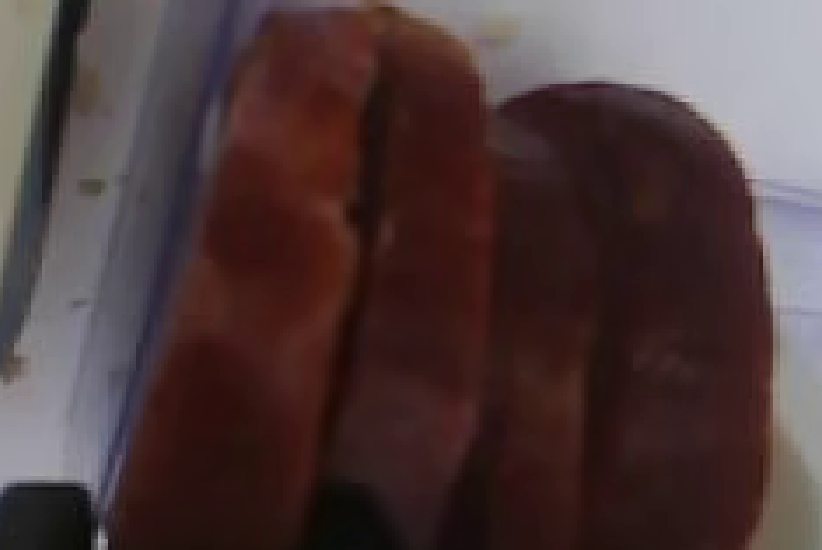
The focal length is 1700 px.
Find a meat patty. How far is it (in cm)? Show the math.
Position in the image: (222, 474)
Edge pixels: (149, 398), (323, 435)
Apparent size = √((323 - 149)² + (435 - 398)²) = 178 px
True size ≈ 1.2 cm
Depth = focal length · true size / apparent size = 1700 · 1.2 / 178 = 11.5 cm
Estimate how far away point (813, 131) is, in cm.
17.8
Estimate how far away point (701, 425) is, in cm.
12.9
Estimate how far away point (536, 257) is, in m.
0.13
